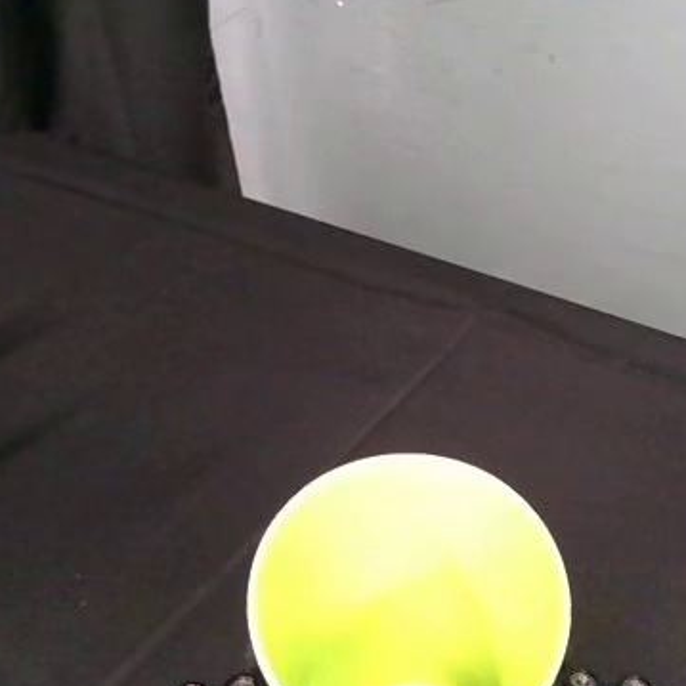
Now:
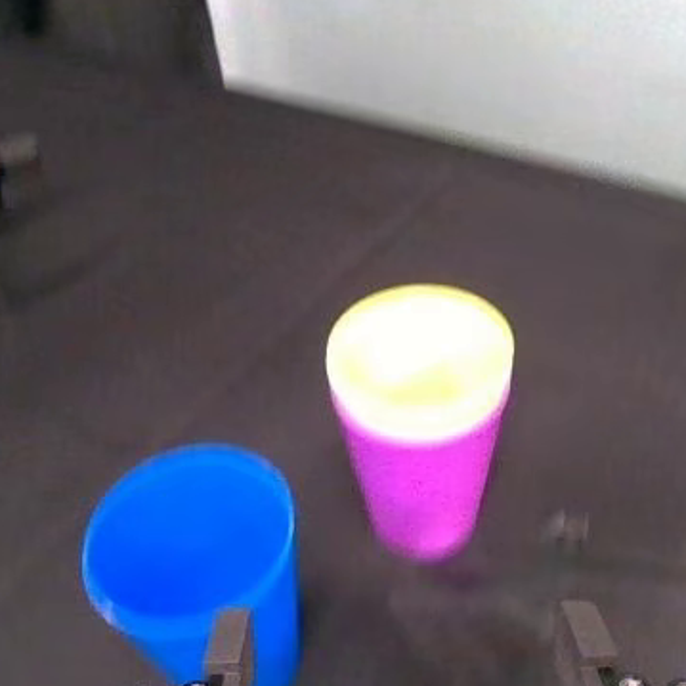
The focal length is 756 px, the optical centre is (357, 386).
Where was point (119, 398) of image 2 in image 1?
[47, 631]
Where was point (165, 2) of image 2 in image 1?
[178, 93]
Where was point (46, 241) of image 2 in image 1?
[2, 392]
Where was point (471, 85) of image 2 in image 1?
[505, 182]
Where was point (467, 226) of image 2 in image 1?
[492, 393]
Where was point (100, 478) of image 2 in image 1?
out of view
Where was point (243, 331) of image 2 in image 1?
[210, 536]
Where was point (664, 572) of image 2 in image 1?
out of view
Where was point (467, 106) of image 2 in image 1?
[501, 203]
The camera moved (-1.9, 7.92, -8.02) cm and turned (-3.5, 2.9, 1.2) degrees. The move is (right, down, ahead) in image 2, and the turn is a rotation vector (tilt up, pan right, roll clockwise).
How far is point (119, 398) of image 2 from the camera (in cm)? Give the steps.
In image 1: (47, 631)
Lens distortion: small
Corrected for the turn = (47, 631) rotated by (3.5, -2.9, -1.2) degrees = (12, 592)
Shift in y = 592 - 398 = 194 px
Pixels from centre = 592 - 386 = 206 px
Depth = (focal length × move down - pixels from centre × move ahead) / shift = (756 × 7.92 - 206 × (-8.02)) / 194 = (5987.52 - (-1652.12)) / 194 = 7639.64 / 194 = 39.4 cm
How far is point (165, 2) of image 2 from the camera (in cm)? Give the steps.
In image 1: (178, 93)
Lens distortion: small
Corrected for the turn = (178, 93) rotated by (3.5, -2.9, -1.2) degrees = (125, 38)
Shift in x = 125 - 165 = -40 px
Pixels from centre = 125 - 357 = -232 px
Depth = (focal length × move right - pixels from centre × move ahead) / shift = (756 × (-1.9) - (-232) × (-8.02)) / (-40) = (-1436.4 - 1860.64) / (-40) = -3297.04 / (-40) = 82.4 cm
